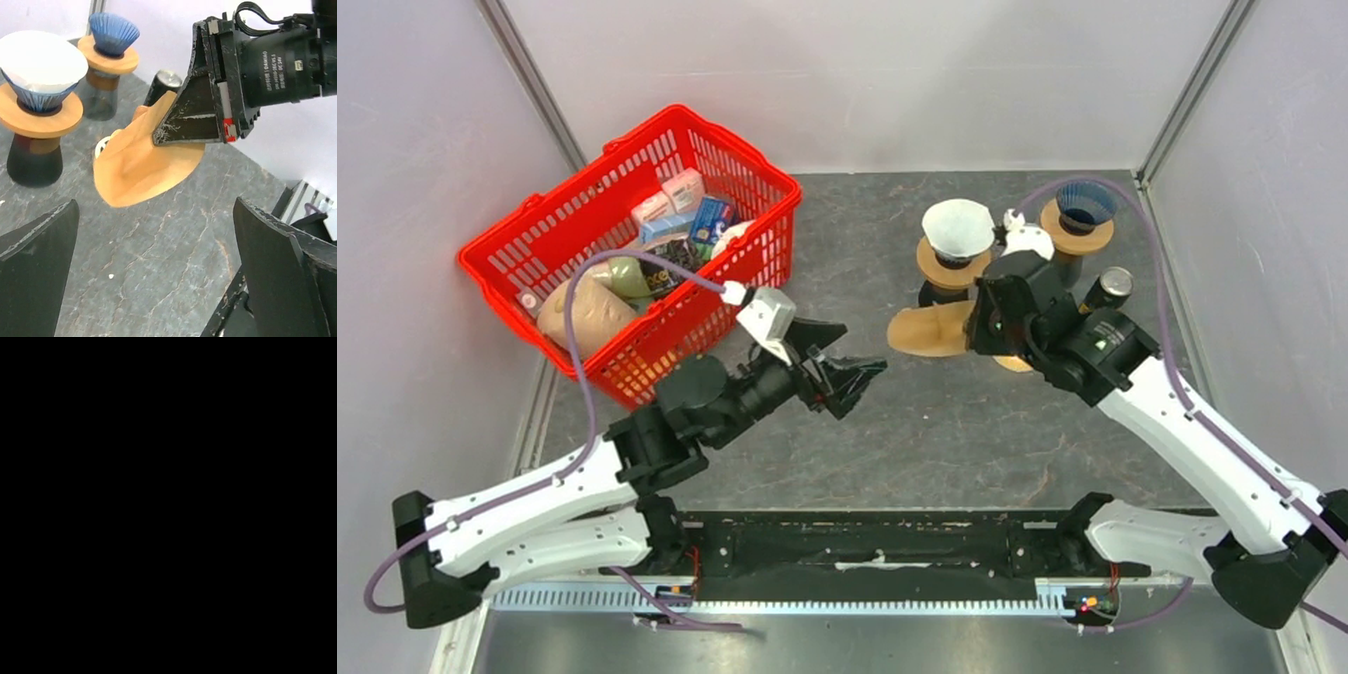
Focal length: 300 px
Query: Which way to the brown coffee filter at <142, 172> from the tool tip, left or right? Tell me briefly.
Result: Left, that's it.
